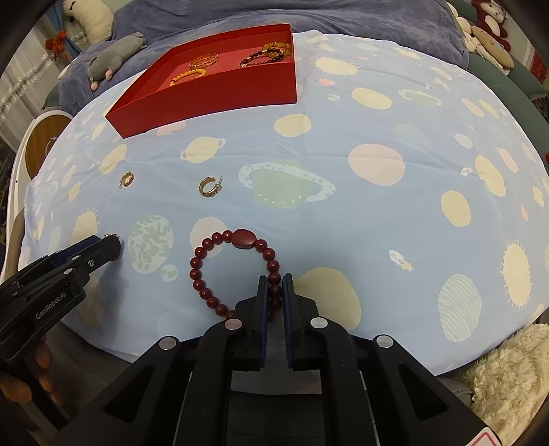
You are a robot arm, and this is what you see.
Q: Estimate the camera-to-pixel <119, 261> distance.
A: 14.6 centimeters
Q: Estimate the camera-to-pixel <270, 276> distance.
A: 12.6 centimeters
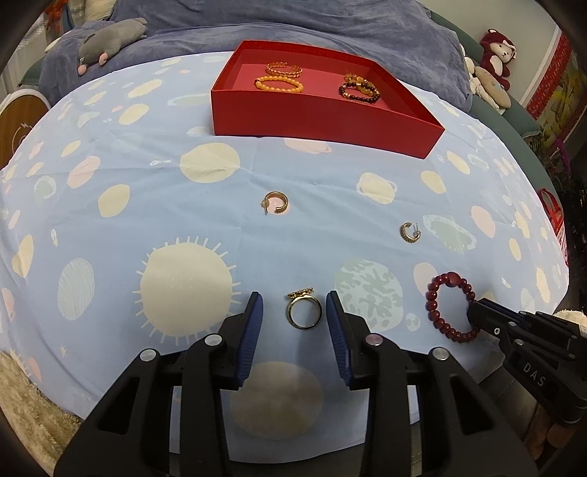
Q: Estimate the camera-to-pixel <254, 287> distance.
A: 12.9 centimeters
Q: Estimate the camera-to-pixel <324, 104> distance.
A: 16.9 centimeters
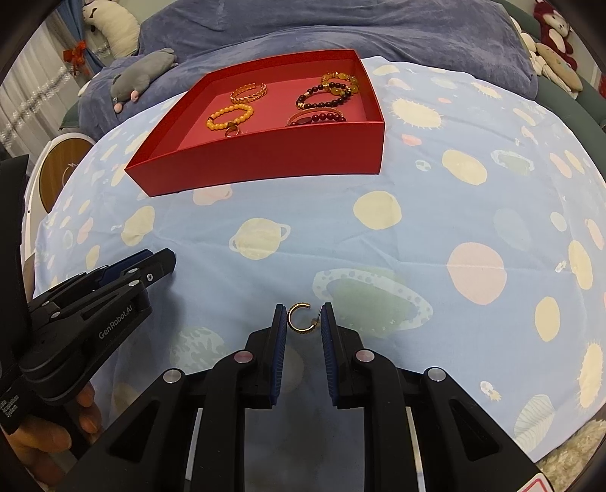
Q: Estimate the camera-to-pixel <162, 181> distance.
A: 19.3 centimeters
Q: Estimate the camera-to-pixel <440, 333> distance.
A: 11.5 centimeters
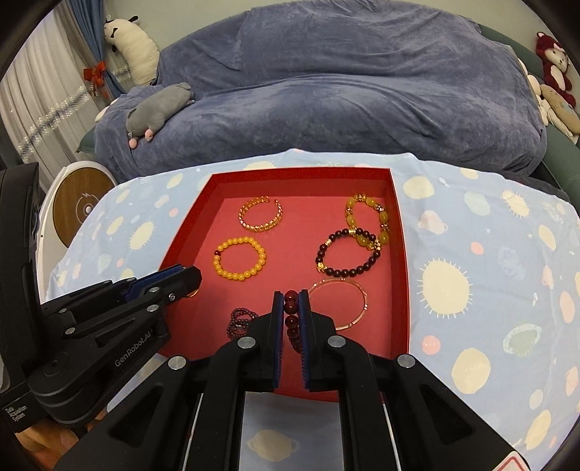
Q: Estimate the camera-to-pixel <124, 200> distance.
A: 43.8 centimeters
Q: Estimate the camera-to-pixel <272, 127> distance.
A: 71.0 centimeters
